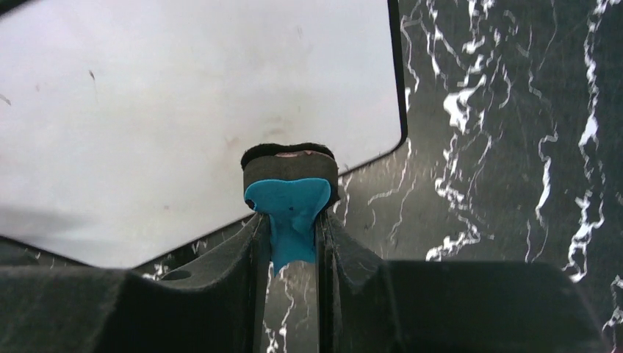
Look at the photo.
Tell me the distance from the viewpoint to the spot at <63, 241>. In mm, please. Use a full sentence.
The spot at <63, 241> lies at roughly 244 millimeters from the camera.
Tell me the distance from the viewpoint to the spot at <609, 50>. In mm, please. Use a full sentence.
The spot at <609, 50> lies at roughly 298 millimeters from the camera.
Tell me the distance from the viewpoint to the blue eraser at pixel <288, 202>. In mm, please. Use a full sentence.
The blue eraser at pixel <288, 202> lies at roughly 121 millimeters from the camera.
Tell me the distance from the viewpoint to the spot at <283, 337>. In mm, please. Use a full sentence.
The spot at <283, 337> lies at roughly 311 millimeters from the camera.
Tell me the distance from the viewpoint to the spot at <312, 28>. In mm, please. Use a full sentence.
The spot at <312, 28> lies at roughly 169 millimeters from the camera.
